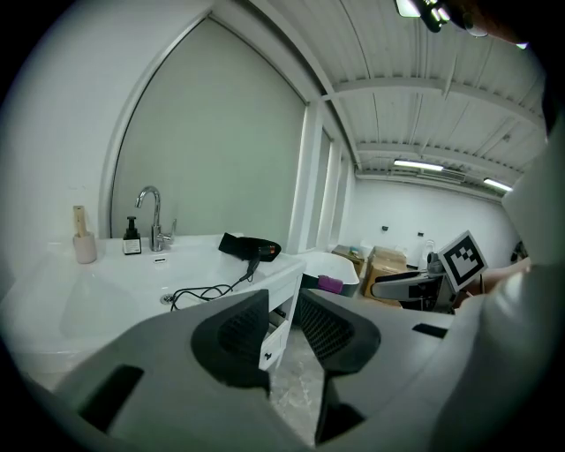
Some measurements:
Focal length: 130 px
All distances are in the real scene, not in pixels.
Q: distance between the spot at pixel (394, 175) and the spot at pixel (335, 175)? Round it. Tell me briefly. About 8 feet.
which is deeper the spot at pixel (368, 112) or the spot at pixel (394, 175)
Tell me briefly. It's the spot at pixel (394, 175).
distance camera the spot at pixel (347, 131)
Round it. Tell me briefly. That's 7 feet.
